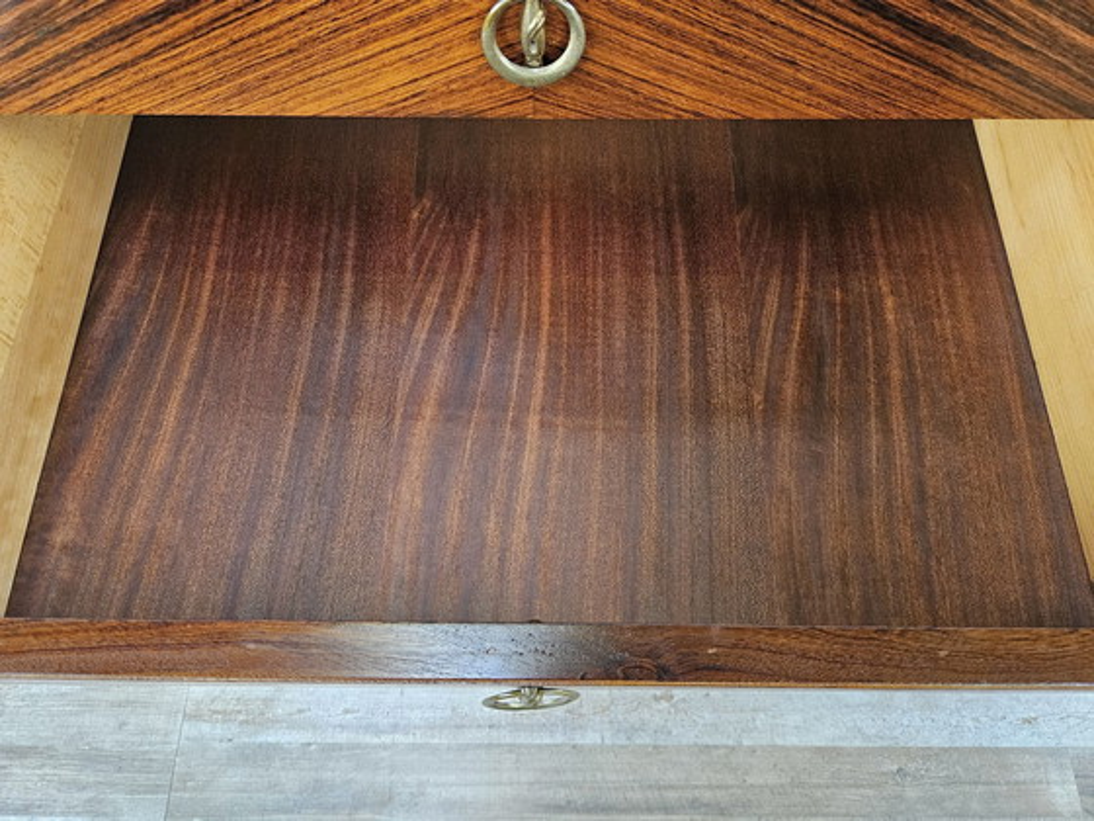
### Actual length of the brass hardware at <530, 698>, please. Report lengths in inches.
2 in

### How far is the brass hardware at <530, 698> from me, looking through this camera in inches?
39 in

